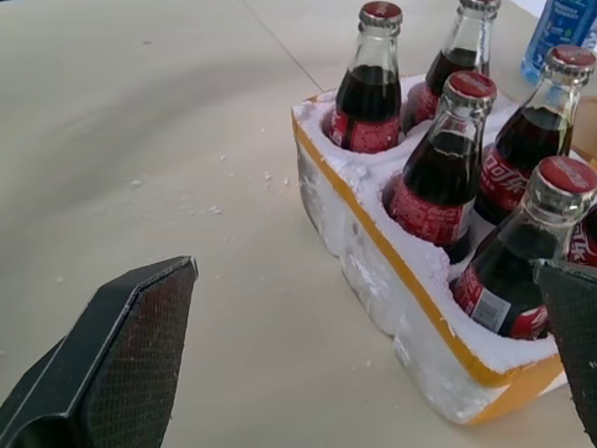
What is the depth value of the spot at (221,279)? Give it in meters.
That's 0.396 meters.
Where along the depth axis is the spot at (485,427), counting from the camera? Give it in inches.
About 12.5 inches from the camera.
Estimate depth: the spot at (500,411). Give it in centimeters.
30.7 centimeters, roughly.
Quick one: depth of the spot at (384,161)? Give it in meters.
The camera is 0.355 meters from the spot at (384,161).
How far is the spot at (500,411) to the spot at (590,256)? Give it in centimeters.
Around 11.3 centimeters, point to point.
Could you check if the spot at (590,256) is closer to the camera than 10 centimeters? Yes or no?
No.
